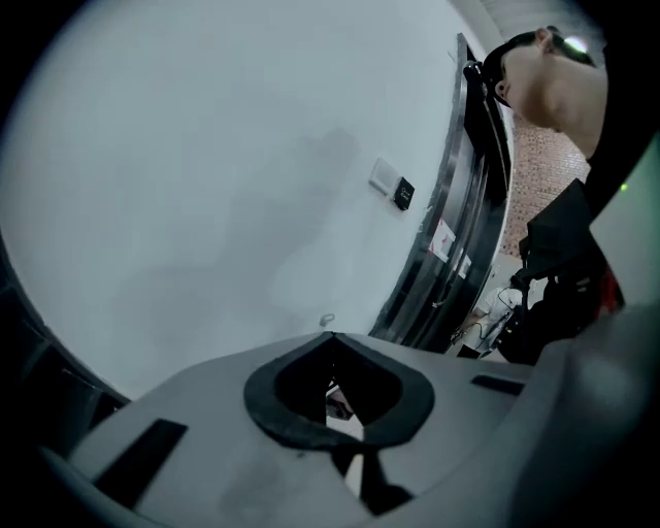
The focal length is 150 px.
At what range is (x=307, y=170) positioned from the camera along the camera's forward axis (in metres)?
0.340

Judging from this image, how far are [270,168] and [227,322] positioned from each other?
0.387 m

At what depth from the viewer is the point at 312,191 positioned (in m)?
0.363

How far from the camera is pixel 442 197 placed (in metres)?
0.581

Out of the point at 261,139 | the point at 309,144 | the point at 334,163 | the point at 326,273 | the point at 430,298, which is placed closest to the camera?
the point at 261,139

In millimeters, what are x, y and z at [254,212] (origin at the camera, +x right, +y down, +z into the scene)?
(-170, -109, 312)

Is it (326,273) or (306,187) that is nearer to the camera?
(306,187)

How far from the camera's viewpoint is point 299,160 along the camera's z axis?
0.323 metres

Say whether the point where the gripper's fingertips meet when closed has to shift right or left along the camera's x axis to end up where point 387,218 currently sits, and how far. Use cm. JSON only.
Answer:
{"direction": "right", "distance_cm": 18.4}

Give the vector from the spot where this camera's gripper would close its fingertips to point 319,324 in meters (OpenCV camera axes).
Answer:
(-0.050, 0.152, 0.385)

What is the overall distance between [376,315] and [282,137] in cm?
68.3

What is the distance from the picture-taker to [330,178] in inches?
14.74

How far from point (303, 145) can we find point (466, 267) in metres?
2.078

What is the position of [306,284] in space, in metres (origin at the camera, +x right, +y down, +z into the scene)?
(-0.070, 0.060, 0.430)

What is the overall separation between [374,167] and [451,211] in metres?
0.973

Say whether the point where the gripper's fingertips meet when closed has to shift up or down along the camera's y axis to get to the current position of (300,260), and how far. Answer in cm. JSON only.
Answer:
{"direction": "up", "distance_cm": 5.9}

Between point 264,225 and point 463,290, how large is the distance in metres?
2.310

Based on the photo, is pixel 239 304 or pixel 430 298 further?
pixel 430 298

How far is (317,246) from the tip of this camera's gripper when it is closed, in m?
0.322

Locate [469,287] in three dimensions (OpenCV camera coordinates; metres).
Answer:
(1.789, 0.319, 1.620)

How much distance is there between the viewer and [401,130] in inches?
16.89

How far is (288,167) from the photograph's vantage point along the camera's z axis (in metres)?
0.317

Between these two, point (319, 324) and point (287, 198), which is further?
point (319, 324)

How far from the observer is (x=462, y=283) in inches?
62.42

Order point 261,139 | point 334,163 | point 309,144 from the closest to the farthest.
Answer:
point 261,139 → point 309,144 → point 334,163

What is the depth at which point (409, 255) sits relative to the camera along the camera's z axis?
61.9cm

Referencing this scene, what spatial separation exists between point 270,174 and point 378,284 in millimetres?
503
